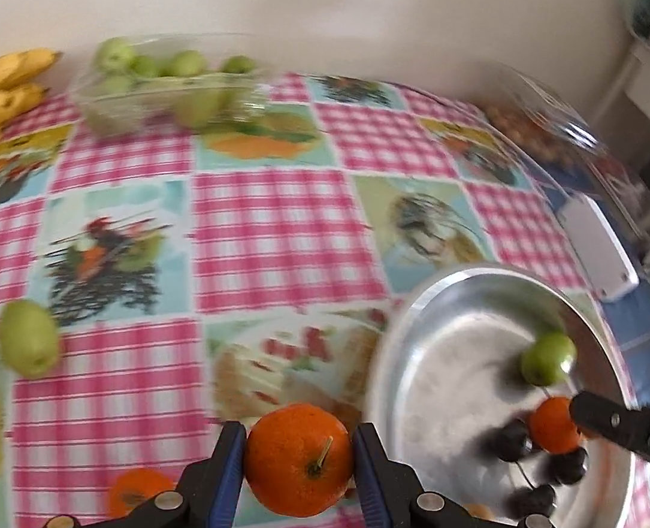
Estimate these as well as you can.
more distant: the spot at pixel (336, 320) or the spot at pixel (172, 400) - the spot at pixel (336, 320)
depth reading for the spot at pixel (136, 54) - 302mm
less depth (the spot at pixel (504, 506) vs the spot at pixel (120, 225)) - the spot at pixel (504, 506)
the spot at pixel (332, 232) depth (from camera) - 265mm
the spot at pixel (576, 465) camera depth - 179mm
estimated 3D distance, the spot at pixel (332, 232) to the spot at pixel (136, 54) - 282mm
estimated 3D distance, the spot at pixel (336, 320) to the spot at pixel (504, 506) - 164mm
